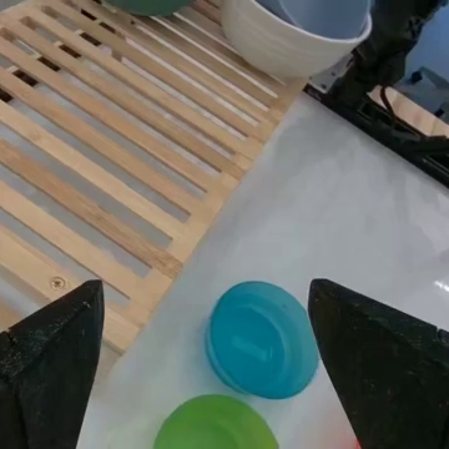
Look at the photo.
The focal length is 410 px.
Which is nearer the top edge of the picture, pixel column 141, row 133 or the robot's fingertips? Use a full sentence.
Pixel column 141, row 133 is closer to the top edge than the robot's fingertips.
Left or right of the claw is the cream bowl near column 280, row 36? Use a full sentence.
To reach the cream bowl near column 280, row 36, the hand has to go right.
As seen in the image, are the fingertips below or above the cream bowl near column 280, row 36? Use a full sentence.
In the image, the fingertips are below the cream bowl near column 280, row 36.
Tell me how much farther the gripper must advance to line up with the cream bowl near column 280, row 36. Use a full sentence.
The fingertips would come level with the cream bowl near column 280, row 36 after a forward move of 11.7 inches.
